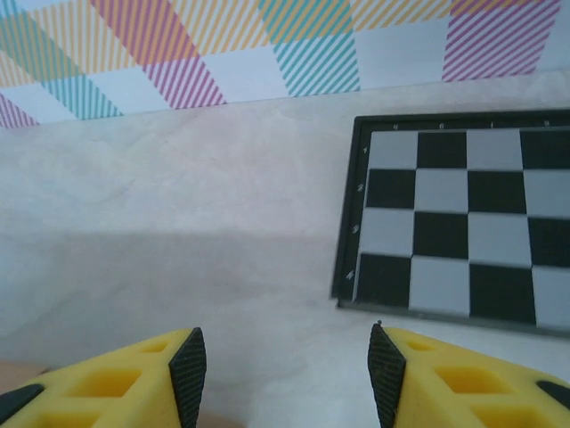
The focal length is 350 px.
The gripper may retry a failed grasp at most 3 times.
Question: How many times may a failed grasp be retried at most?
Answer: 3 times

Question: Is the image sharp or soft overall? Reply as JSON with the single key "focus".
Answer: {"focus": "soft"}

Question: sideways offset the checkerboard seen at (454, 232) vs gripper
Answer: 13.1 centimeters right

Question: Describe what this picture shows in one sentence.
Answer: A gripper with yellow and black fingers is held over a pale surface with a black-and-white checkered board on the right and a colourful striped pattern along the top.

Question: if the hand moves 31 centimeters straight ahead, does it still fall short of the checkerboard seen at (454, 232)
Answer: No

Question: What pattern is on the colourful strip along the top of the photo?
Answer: It has slanted bands of colour filled with thin diagonal stripes on a white background.

